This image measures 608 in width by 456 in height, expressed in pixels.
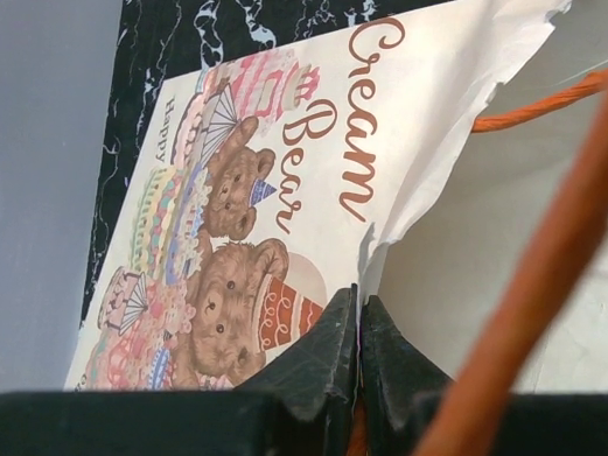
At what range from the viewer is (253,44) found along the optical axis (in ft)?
1.496

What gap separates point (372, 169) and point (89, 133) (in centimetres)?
43.0

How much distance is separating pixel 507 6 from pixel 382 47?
4.6 cm

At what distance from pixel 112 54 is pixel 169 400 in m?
0.581

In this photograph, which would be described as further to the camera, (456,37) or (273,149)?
(273,149)

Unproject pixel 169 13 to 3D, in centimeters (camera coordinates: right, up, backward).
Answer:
(-13.0, 21.2, -52.2)

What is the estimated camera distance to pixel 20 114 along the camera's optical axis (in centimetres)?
48.7

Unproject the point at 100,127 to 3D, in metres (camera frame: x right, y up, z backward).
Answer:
(-0.197, 0.099, -0.526)

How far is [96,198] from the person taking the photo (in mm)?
497

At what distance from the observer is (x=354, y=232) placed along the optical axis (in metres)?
0.168

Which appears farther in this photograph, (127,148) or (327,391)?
(127,148)

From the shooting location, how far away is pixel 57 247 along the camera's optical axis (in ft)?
1.619

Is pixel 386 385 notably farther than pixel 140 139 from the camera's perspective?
No

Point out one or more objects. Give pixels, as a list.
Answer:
- orange cord handle (581, 212)

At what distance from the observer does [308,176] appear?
19.2 centimetres

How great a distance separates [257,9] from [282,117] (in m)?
0.295

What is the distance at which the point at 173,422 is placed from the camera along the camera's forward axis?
0.112 feet

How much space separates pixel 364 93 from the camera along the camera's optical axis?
0.604 ft
